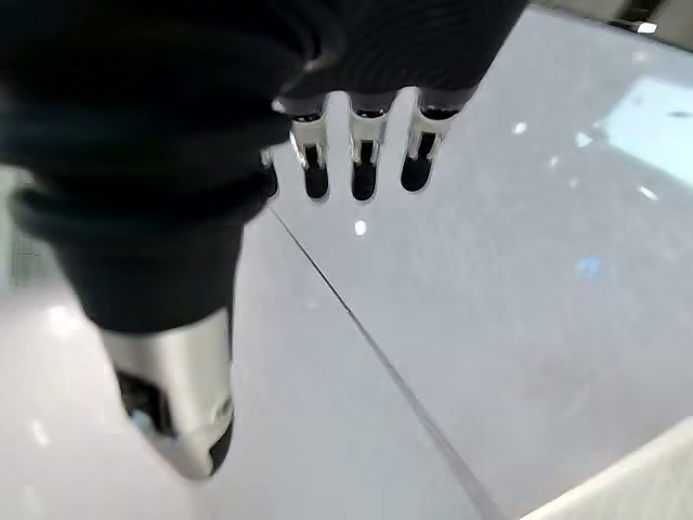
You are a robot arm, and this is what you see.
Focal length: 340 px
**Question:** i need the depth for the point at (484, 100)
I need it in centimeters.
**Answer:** 54.8 centimeters

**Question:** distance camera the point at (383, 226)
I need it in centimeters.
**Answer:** 66.1 centimeters

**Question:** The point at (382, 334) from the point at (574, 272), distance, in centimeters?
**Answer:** 31.5 centimeters

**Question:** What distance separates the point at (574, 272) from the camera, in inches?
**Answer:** 18.3 inches

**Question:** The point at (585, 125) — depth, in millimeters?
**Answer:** 457 millimeters

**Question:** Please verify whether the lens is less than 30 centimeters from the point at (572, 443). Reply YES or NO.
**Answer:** NO

